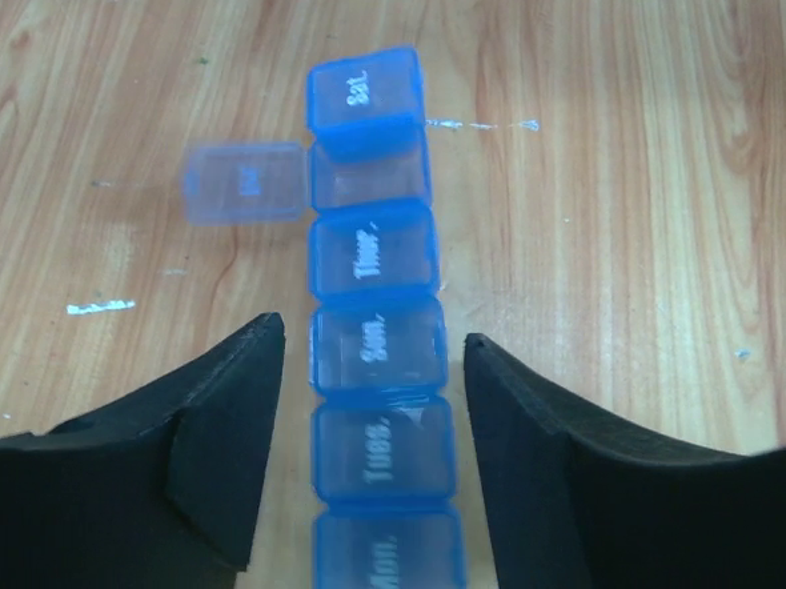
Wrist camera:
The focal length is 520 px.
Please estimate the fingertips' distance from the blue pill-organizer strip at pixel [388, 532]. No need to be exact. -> 0.05 meters
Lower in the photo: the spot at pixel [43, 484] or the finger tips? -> the spot at pixel [43, 484]
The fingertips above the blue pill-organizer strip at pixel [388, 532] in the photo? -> yes
